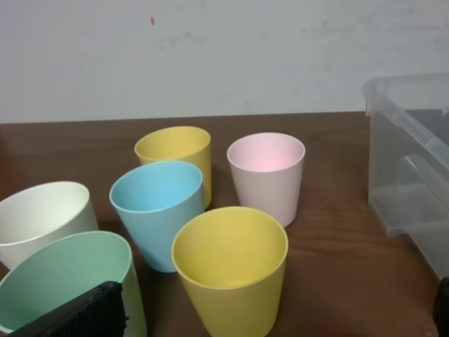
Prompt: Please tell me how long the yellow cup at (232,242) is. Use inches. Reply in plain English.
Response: It's about 3.8 inches long.

